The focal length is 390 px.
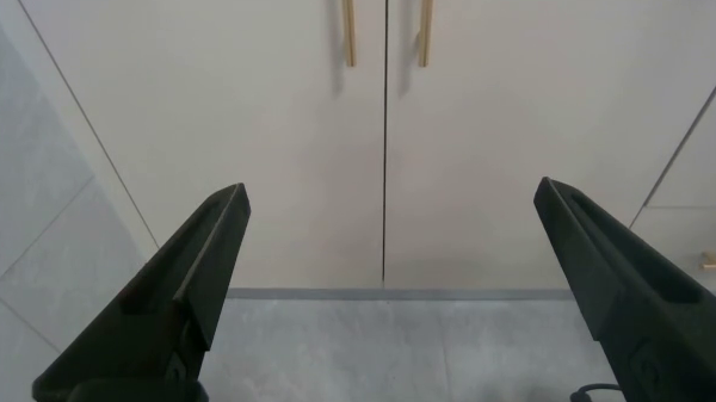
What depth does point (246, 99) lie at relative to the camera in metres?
0.470

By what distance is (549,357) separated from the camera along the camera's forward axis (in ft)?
2.360

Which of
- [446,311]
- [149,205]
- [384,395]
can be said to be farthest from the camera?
[446,311]

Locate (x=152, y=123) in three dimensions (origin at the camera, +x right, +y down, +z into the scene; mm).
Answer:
(-262, -99, 493)

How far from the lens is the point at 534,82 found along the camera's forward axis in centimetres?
45.1

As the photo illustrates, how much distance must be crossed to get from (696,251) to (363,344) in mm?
621

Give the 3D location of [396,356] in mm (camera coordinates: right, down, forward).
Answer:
(76, 302, 739)

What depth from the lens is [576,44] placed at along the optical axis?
16.54 inches

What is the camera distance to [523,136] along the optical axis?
0.501m

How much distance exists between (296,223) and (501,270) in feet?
1.232

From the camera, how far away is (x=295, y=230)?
2.027 feet

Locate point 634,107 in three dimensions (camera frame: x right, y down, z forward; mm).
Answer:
(347, -117, 470)

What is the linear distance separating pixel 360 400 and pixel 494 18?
63.9cm

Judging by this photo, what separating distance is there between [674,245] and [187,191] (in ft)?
2.624

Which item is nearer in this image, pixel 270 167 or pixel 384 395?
pixel 270 167

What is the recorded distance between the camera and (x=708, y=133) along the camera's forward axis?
49.0 cm

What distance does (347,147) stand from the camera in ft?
1.689

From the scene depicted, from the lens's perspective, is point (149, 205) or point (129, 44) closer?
point (129, 44)

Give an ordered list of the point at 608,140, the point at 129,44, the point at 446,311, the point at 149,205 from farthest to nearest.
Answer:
the point at 446,311, the point at 149,205, the point at 608,140, the point at 129,44

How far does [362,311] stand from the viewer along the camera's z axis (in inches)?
31.58

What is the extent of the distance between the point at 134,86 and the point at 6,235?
0.712 feet

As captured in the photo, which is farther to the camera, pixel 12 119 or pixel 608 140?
pixel 608 140

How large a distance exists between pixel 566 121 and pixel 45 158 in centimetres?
65.1
